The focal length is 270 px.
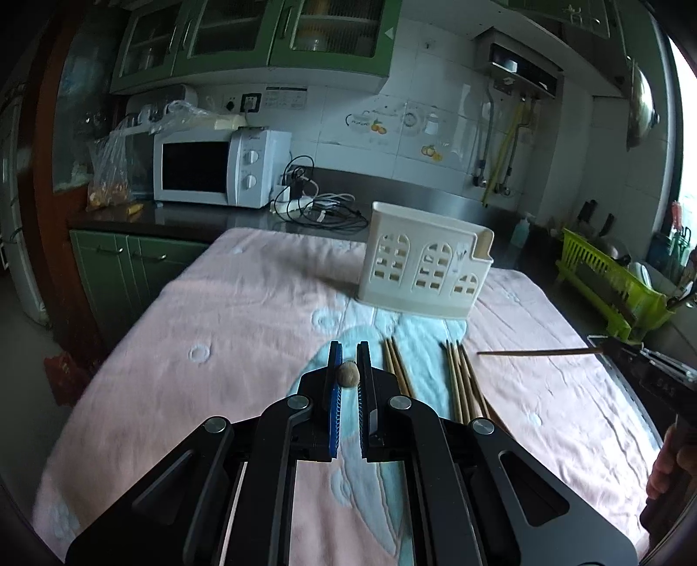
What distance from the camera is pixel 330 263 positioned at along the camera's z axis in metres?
0.507

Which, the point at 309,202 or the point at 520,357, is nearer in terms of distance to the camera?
the point at 520,357

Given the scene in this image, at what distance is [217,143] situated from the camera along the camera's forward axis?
25.78 inches

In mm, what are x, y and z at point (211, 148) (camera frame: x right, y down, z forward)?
(-425, -402, 661)

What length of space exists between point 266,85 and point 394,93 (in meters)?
0.529

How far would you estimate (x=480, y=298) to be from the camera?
48.0cm

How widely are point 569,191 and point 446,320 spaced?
3.637 ft

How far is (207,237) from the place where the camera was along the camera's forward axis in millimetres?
620

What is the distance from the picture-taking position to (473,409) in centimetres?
24.4

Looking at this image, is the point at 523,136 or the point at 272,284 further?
the point at 523,136

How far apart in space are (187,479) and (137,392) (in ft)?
0.771

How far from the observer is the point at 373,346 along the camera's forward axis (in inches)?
12.84

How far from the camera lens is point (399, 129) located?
96.4cm

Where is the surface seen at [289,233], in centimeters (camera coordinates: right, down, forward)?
(-15.4, -12.2, 65.7)

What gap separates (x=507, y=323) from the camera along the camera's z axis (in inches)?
16.41

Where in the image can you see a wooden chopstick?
[348, 374]

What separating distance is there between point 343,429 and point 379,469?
51 mm

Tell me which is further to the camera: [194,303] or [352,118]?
[352,118]

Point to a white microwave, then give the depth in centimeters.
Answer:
(214, 167), 69.0 centimeters
